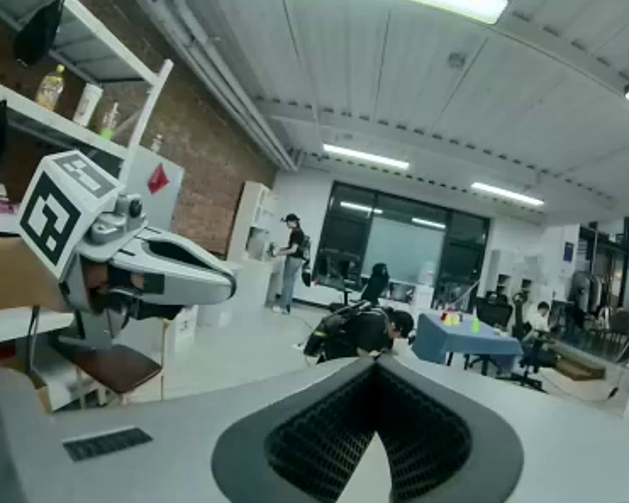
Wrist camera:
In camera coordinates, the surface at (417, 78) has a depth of 1878 mm.
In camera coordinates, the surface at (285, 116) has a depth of 3115 mm.
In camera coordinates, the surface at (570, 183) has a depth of 2438 mm.
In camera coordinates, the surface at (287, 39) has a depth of 1900 mm.
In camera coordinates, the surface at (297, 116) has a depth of 3089 mm.
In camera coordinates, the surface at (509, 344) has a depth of 1665 mm.
